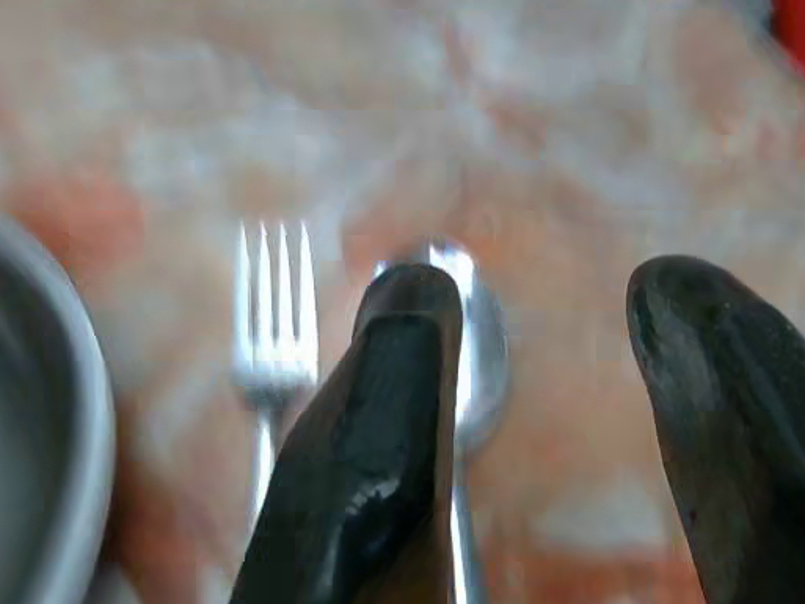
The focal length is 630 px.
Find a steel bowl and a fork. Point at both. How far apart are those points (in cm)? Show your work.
Steel bowl: at (29, 418), depth ~ 12.2 cm
Fork: at (276, 352), depth ~ 15.5 cm
Difference in the image plane ~ 4.1 cm
Depth difference = 15.5 - 12.2 = 3.3 cm
Distance = sqrt(difference in the image plane**2 + depth difference**2) = sqrt(4.1**2 + 3.3**2) = 5.3 cm
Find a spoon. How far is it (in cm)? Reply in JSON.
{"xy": [482, 378], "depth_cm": 15.5}
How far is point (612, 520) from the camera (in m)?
0.14
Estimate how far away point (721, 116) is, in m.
0.25
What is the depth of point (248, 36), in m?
0.25
